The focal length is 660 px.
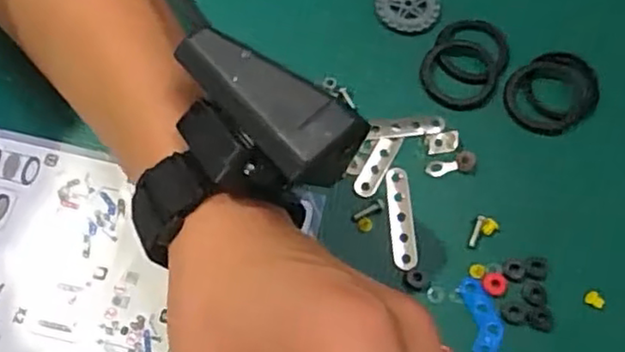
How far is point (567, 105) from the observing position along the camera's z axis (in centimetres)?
32.9

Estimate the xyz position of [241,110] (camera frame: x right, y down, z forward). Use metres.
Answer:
(-0.024, -0.022, 0.225)

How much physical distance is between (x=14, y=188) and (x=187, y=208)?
12.7cm

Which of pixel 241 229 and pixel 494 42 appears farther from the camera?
pixel 494 42

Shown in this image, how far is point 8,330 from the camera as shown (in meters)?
0.285

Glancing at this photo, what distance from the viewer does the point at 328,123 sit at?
0.216 metres

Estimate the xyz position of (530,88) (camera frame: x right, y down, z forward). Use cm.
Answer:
(11.0, -4.4, 33.2)

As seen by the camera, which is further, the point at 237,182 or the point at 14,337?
the point at 14,337

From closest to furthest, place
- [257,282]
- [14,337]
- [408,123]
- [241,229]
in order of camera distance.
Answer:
[257,282] < [241,229] < [14,337] < [408,123]

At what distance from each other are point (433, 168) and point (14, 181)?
0.657 feet

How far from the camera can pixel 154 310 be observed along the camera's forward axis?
11.35 inches

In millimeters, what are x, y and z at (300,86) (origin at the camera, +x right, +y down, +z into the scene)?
(-4, -31, 225)

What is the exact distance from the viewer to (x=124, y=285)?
29.3 cm

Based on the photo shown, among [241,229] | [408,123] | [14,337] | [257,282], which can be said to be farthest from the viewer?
[408,123]

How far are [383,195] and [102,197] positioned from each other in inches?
5.20

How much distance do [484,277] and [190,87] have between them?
0.153 meters

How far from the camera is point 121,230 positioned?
0.304 meters

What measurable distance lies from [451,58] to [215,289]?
19.1cm

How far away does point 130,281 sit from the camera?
29.4cm

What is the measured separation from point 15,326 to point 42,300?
1.5cm

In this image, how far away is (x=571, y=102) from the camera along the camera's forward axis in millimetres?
329

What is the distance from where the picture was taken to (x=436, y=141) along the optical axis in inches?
12.63

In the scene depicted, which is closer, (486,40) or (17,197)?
(17,197)
